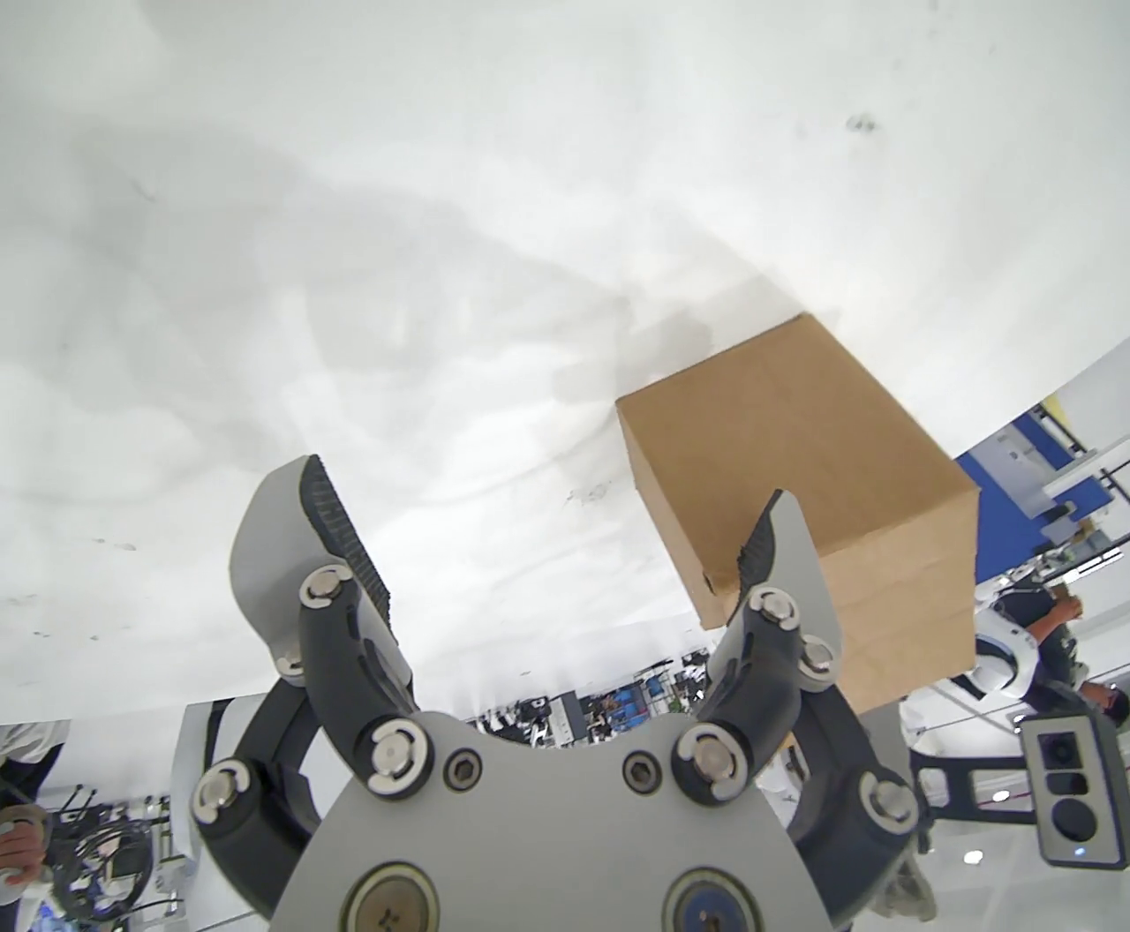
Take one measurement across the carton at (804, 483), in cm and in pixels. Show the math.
Actual size ≈ 15.1 cm
Edge pixels: (739, 344), (903, 694)
Size in pixels = √((903 − 739)² + (694 − 344)²) = 387 px
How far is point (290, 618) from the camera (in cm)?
7.8
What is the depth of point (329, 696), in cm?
6.5
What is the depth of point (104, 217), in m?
0.071
